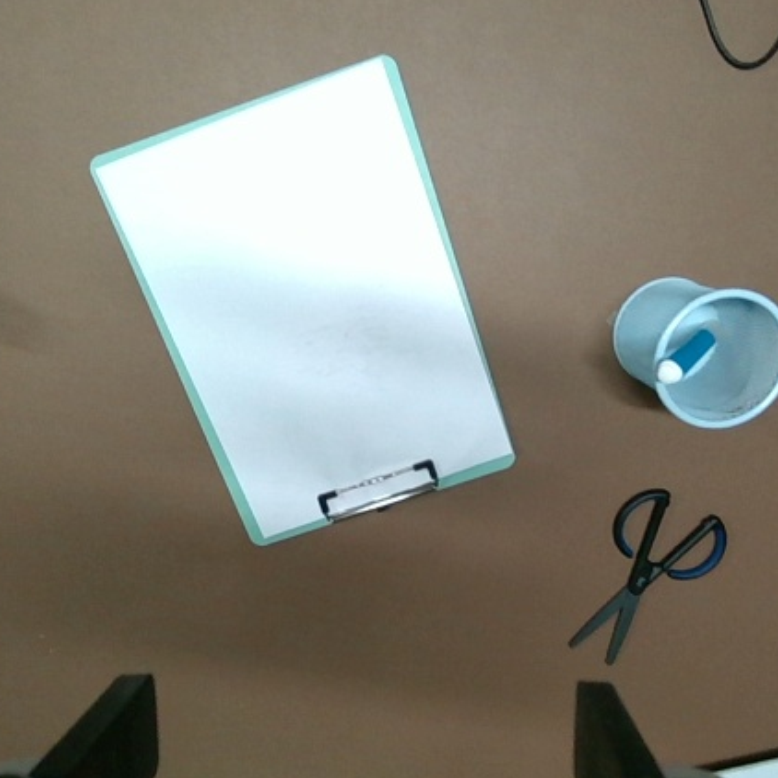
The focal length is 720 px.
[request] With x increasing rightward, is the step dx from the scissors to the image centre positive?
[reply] no
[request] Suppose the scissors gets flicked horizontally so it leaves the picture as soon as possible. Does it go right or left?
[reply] right
